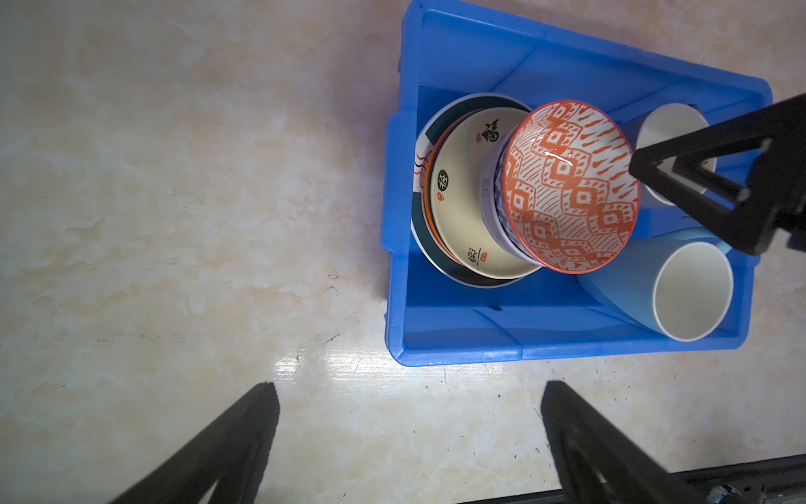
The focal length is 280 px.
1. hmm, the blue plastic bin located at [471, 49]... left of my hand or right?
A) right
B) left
A)
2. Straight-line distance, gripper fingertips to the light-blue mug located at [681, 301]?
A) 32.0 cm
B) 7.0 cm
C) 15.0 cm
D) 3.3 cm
A)
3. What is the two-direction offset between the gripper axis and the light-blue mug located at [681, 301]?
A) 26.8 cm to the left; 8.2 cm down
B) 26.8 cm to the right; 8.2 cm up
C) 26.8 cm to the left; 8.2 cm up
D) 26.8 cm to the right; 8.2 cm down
D)
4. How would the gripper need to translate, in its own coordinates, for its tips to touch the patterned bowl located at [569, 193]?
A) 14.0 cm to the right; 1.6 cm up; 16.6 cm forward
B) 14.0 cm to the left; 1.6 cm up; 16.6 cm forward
A)
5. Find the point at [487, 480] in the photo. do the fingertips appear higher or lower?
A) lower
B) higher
B)
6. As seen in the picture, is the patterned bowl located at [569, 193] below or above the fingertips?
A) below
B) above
B)
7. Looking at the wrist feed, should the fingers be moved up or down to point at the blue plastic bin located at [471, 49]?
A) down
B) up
B)
